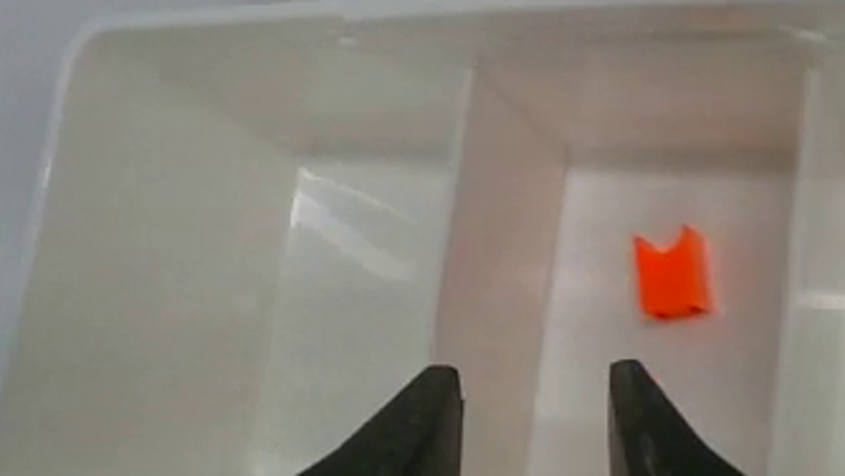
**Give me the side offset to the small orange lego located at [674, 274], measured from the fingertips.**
3.4 centimeters right

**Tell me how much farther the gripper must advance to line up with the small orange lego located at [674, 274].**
8.9 centimeters

